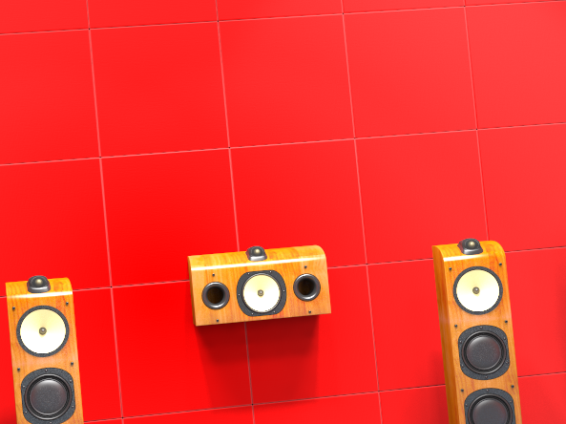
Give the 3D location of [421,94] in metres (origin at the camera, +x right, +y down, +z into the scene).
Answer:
(0.55, -0.47, 3.44)

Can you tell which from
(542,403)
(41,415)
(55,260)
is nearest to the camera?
(41,415)

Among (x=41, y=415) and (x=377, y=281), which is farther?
(x=377, y=281)

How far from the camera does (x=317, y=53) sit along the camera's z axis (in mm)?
3397

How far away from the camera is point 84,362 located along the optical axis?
124 inches

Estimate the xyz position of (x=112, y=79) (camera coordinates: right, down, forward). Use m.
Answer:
(-0.66, -0.51, 3.27)

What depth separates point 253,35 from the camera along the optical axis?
11.0ft

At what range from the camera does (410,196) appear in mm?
3398

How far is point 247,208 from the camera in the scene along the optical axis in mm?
3296

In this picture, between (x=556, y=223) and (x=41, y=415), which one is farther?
(x=556, y=223)

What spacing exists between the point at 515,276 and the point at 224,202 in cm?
120

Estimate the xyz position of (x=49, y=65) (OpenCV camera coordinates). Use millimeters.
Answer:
(-897, -561, 3237)

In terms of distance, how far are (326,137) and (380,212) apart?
364 millimetres

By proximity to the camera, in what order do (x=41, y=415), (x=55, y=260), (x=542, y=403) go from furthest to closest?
(x=542, y=403) > (x=55, y=260) > (x=41, y=415)

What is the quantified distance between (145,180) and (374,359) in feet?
3.72

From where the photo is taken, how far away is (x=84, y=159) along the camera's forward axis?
3.22m

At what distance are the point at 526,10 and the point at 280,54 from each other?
1028 millimetres

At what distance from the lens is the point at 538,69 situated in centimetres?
352

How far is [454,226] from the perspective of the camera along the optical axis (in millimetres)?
3411

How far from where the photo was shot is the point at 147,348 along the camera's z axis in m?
3.19

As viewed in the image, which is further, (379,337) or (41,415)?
(379,337)

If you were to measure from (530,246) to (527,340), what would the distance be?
1.23ft

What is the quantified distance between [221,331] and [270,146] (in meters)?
0.75
